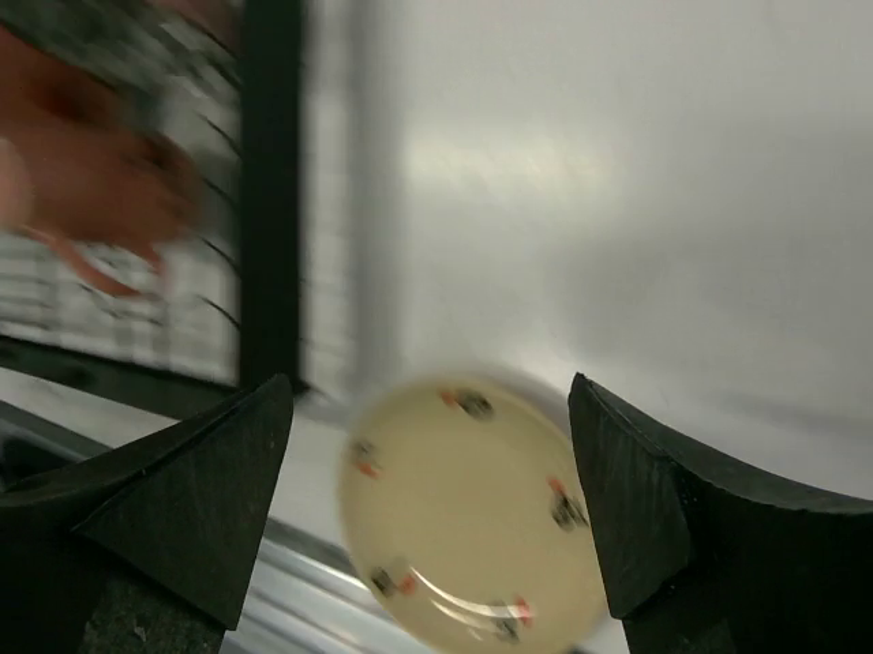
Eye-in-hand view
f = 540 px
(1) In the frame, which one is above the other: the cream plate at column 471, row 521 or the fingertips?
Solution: the fingertips
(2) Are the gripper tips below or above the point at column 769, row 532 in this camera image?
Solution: above
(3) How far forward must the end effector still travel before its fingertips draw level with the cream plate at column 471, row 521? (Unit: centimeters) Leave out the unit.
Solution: 2.2
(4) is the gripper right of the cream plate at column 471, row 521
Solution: no
